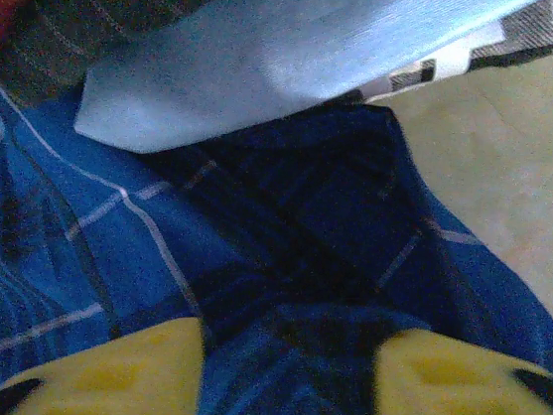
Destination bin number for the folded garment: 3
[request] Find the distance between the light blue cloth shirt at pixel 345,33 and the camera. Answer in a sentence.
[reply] Judging by eye, the light blue cloth shirt at pixel 345,33 is 9.2 cm from the camera.
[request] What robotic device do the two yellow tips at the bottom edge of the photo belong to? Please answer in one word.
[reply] Gripper
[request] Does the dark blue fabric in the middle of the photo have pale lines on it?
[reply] Yes, it does.
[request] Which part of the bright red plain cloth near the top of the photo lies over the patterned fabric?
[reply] The plain cloth near the top that lies over the patterned fabric is light blue, not bright red.
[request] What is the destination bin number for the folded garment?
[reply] The destination bin number for the folded garment is 3.
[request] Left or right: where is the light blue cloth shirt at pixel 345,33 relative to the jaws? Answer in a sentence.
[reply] The lateral correction needed for the light blue cloth shirt at pixel 345,33 is to the right.
